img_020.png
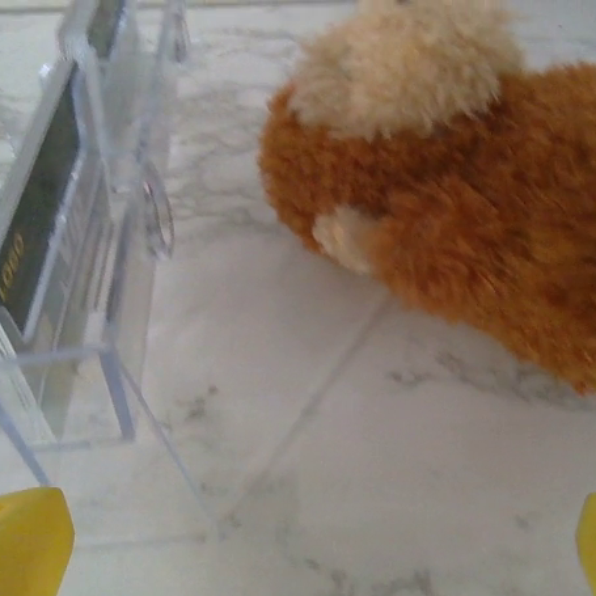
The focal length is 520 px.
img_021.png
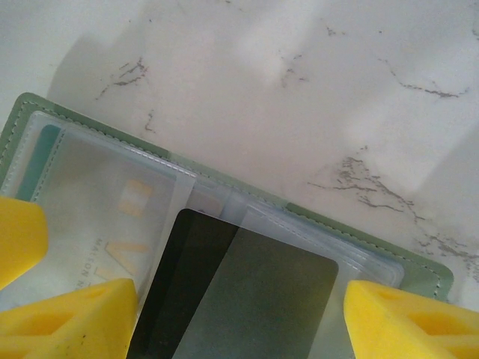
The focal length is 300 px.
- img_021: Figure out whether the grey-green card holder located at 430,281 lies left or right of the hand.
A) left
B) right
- B) right
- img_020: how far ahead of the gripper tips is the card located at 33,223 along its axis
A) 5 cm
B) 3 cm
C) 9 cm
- B) 3 cm
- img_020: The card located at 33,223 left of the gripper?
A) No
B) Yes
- B) Yes
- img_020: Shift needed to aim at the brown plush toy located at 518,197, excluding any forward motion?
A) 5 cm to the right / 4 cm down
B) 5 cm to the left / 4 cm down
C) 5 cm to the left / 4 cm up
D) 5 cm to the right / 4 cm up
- D) 5 cm to the right / 4 cm up
